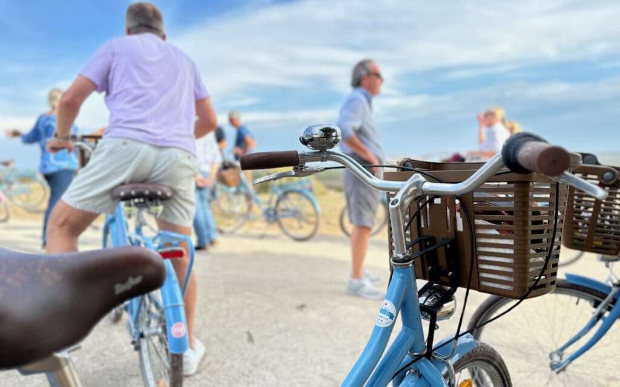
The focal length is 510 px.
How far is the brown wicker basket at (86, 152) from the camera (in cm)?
328.9
